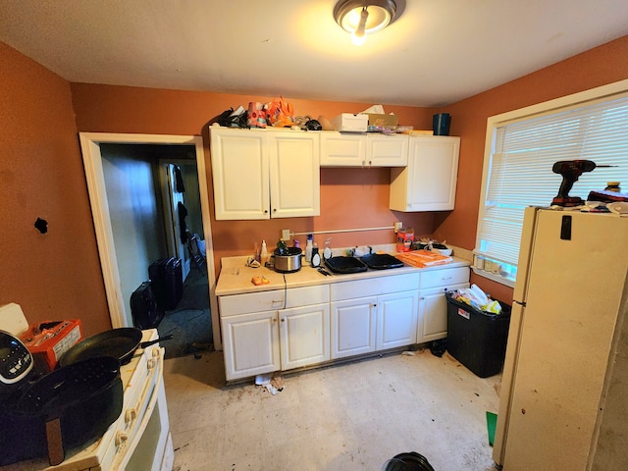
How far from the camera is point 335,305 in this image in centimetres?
218

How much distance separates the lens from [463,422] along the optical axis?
1765mm

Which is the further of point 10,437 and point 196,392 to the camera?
point 196,392

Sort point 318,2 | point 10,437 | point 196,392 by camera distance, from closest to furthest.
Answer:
point 10,437
point 318,2
point 196,392

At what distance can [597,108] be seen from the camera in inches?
62.8

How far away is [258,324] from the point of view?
2018 millimetres

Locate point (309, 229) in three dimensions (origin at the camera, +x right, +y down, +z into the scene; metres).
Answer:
(-0.05, -0.07, 2.61)

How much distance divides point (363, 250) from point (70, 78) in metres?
2.83

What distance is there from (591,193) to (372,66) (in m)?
1.44

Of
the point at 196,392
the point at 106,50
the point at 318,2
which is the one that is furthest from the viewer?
the point at 196,392

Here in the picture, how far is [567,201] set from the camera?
4.00 ft

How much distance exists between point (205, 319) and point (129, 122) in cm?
227

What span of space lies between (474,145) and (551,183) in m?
0.78

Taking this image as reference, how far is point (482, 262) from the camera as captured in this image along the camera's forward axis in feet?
7.95

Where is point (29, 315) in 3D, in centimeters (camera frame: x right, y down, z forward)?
(-162, 45, 144)

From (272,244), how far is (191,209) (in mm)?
4164

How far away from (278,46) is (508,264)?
8.05ft

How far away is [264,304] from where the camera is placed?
2000 mm

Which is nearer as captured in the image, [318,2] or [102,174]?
[318,2]

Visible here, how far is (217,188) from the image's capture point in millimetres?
2037

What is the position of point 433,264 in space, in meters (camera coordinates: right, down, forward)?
(1.13, 0.27, 2.39)

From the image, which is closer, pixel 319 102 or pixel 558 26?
pixel 558 26

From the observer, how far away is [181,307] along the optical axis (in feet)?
11.5
